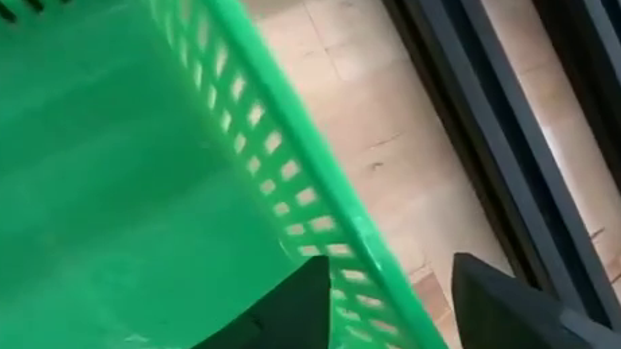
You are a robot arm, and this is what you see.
Input: what depth is the dark rail seen at (495, 130) at
Tell me briefly.
Output: Roughly 13.4cm.
Input: When you look at this picture and think about how far things are from the camera, which would you say is nearer, the point at (128, 94) or the point at (425, 348)? Tell me briefly.
Output: I'd say the point at (425, 348).
Input: distance camera the point at (30, 108)
Tell me briefly.
Output: Depth: 12.9cm.
Input: please estimate depth for the point at (30, 135)
Tell me briefly.
Output: Its depth is about 12.8cm.
